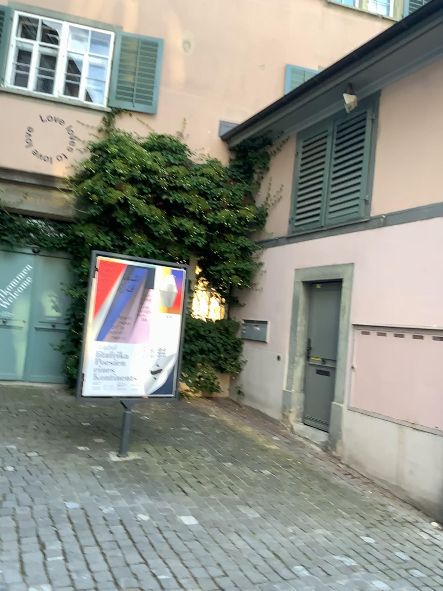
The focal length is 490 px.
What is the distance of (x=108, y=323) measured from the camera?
15.4 feet

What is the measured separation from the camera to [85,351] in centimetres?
459

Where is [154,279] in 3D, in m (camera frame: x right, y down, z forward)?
(-0.67, -0.10, 4.97)

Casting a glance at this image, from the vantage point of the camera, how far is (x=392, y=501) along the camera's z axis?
461 cm

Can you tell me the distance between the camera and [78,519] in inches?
127

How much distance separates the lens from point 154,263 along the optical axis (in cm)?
499

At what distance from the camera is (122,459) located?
4418 mm

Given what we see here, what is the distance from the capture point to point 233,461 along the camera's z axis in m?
4.91

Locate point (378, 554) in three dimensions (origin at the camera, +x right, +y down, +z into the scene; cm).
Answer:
(112, 189, 350)

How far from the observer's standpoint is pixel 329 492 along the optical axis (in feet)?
14.9

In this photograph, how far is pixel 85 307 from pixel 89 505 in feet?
5.99

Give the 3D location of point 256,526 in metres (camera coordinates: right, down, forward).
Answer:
(0.26, 1.73, 3.59)

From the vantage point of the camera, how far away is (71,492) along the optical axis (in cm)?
363

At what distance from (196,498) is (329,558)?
1096 mm

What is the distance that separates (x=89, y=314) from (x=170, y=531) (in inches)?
83.0
